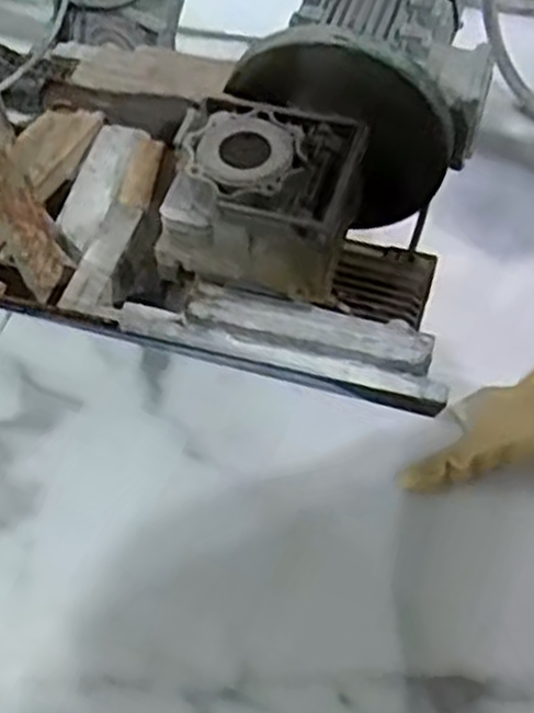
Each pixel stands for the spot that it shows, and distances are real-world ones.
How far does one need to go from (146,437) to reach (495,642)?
262 millimetres

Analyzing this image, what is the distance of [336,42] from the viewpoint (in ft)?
2.101

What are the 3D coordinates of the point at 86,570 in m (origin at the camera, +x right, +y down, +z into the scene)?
(-0.115, 0.136, 0.543)

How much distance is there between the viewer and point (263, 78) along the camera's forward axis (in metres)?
0.677

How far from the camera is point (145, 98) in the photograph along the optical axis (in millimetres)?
1074

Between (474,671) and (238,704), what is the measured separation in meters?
0.139

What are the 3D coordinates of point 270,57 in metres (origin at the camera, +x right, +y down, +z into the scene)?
(0.002, -0.230, 0.662)

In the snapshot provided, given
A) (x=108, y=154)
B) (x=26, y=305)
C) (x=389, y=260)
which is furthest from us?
(x=108, y=154)

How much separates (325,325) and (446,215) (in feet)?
3.549

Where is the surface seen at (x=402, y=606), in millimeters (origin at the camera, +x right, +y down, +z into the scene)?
(83, 152, 523)

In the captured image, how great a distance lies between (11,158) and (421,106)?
318mm

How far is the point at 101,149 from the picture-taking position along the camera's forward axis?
98.8cm

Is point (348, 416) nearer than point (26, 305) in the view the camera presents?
Yes

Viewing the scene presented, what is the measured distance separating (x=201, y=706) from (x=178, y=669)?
2.6cm

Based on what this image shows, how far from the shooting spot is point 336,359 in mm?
677

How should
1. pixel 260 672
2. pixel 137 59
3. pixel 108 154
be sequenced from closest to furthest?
pixel 260 672 → pixel 108 154 → pixel 137 59

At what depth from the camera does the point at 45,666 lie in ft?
1.677

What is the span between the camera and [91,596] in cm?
53.3

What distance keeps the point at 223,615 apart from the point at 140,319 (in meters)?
0.279

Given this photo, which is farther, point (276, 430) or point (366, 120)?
point (366, 120)

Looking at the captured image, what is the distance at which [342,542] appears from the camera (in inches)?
21.46

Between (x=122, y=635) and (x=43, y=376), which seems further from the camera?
(x=43, y=376)

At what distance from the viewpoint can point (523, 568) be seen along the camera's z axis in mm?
528
